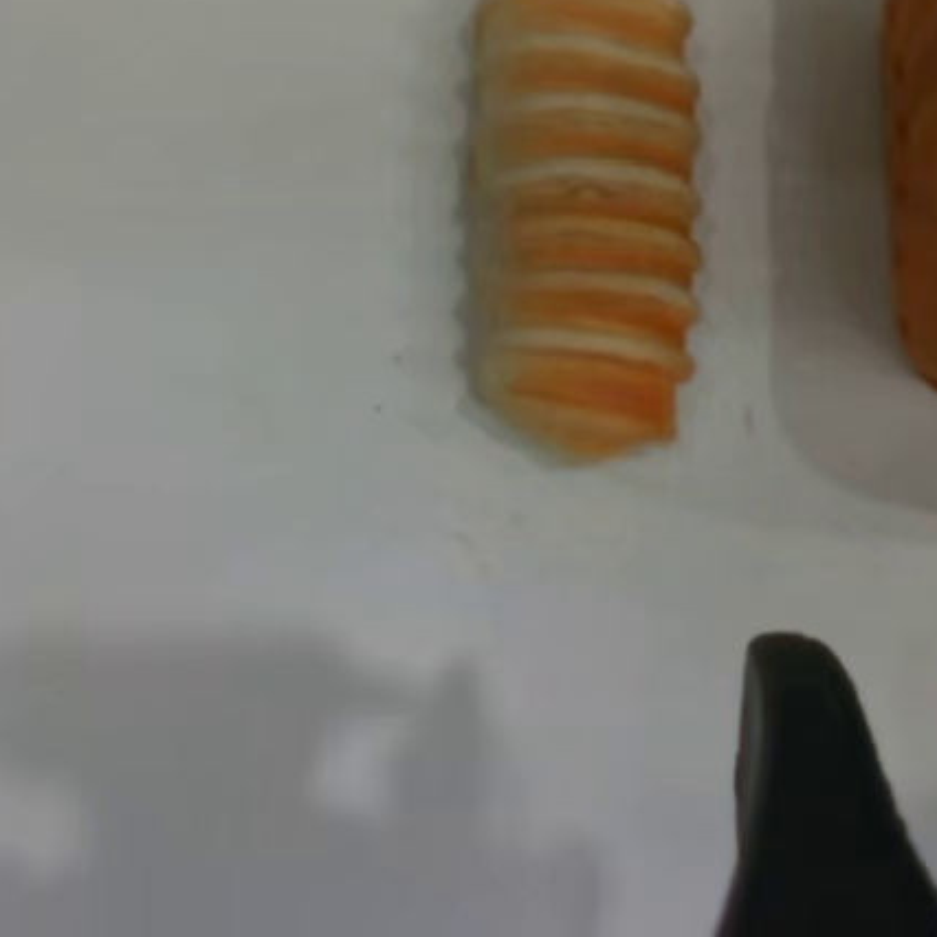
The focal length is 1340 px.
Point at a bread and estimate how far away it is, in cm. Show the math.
Pixel: (583, 146)
Endpoints: (474, 196), (693, 193)
Span in pixels = sqrt((693 - 474)^2 + (196 - 193)^2) = 219 px
Real span: about 6.0 cm
Distance from the camera = focal length * real span / span in pixels = 1340 * 6.0 / 219 = 36.7 cm
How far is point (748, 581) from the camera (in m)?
0.38
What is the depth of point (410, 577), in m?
0.36
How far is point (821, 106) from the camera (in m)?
0.42
